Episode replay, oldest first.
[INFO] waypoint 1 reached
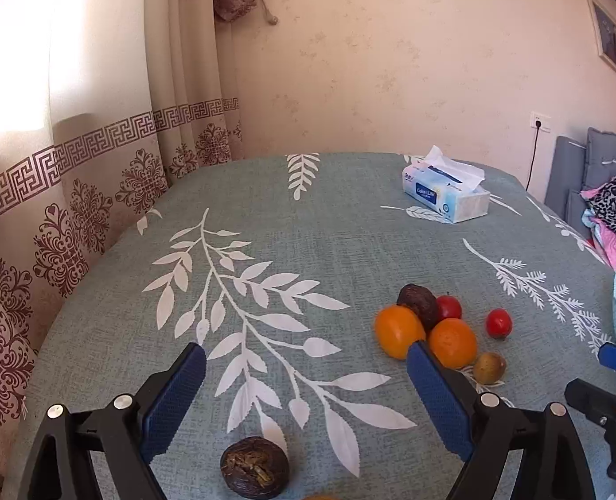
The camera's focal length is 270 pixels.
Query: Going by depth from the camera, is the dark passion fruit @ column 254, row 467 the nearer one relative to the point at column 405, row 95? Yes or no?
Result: Yes
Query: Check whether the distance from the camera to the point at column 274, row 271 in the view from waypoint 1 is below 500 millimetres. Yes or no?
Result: Yes
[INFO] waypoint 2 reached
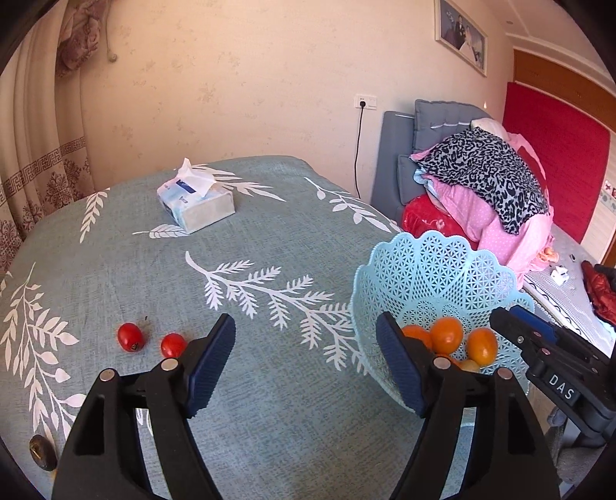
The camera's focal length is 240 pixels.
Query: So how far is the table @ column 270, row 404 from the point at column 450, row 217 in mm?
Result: 1354
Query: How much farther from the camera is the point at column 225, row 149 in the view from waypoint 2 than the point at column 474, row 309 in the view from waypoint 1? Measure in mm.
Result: 804
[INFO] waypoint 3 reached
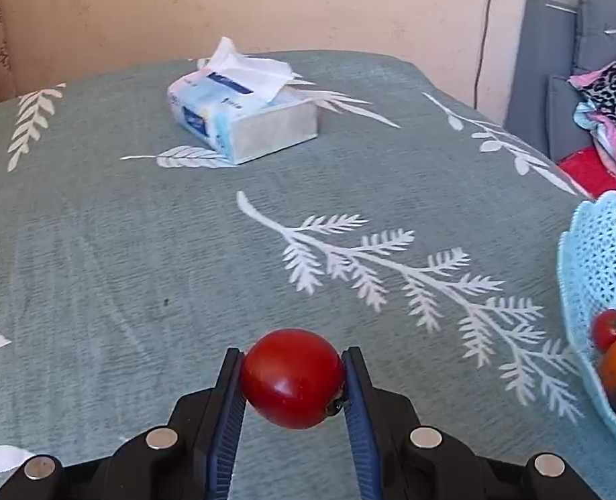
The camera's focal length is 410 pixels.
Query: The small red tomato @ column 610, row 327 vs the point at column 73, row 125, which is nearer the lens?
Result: small red tomato @ column 610, row 327
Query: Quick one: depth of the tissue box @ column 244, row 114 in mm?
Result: 314
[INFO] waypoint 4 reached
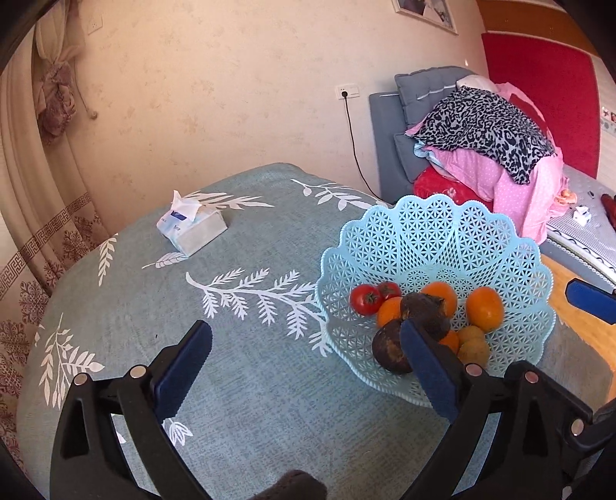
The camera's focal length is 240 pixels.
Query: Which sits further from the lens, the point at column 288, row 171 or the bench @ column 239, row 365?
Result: point at column 288, row 171
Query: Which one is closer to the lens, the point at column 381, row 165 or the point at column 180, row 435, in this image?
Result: point at column 180, row 435
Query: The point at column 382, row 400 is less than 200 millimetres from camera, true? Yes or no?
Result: Yes
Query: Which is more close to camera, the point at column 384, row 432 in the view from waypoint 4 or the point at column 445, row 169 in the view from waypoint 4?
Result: point at column 384, row 432 in the view from waypoint 4
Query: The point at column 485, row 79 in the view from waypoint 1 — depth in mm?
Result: 884
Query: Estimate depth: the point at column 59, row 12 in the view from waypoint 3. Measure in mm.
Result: 795
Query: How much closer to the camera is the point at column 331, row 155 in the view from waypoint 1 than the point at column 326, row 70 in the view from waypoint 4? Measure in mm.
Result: 544
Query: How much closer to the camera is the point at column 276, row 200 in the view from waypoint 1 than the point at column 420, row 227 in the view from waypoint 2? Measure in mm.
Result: 881
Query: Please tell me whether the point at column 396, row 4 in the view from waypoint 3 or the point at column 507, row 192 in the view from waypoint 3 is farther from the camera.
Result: point at column 396, row 4 in the view from waypoint 3
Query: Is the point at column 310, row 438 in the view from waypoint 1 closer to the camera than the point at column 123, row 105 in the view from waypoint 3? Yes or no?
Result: Yes
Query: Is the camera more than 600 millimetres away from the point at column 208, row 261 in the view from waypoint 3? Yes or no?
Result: No
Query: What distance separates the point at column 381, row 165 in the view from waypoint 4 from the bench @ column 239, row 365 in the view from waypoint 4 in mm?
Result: 1578
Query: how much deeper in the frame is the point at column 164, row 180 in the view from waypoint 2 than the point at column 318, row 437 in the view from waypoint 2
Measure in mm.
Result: 283
